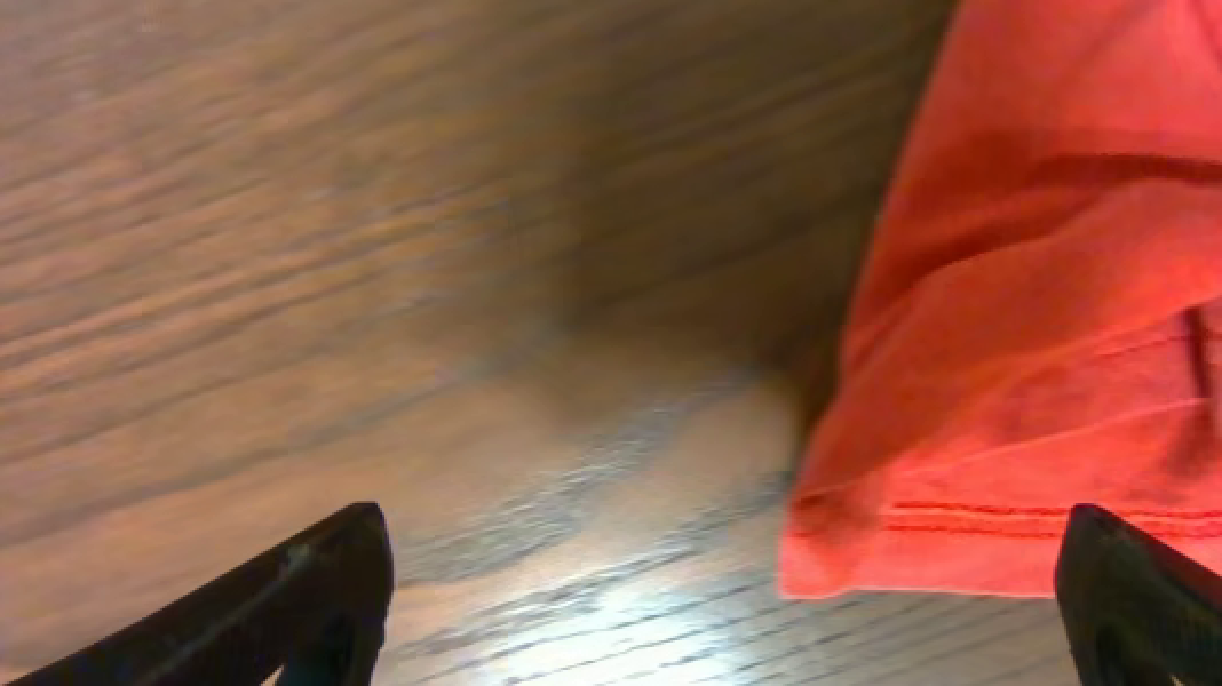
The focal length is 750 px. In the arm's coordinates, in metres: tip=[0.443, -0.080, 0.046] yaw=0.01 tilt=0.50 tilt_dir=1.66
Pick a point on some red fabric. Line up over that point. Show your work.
Red fabric: at (1152, 334)
Going straight down, the gripper lands at: (733, 482)
Error right in the image ≈ 0.081 m
Error up in the image ≈ 0.030 m
Image right, in the arm's axes = (cos(yaw), sin(yaw)) = (cos(0.01), sin(0.01)) = (1.000, 0.010)
Image up, in the arm's axes = (-sin(yaw), cos(yaw)) = (-0.010, 1.000)
Move = error right · image right + error up · image up = 0.081 · (1.000, 0.010) + 0.030 · (-0.010, 1.000) = (0.081, 0.031) m
Goal = tip + move = (0.443, -0.080) + (0.081, 0.031) = (0.524, -0.049) m
Length of the move = √(0.081² + 0.031²) = 0.087 m
Lined up before moving (within 0.02 m)? 0.087 ≥ 0.02, so no
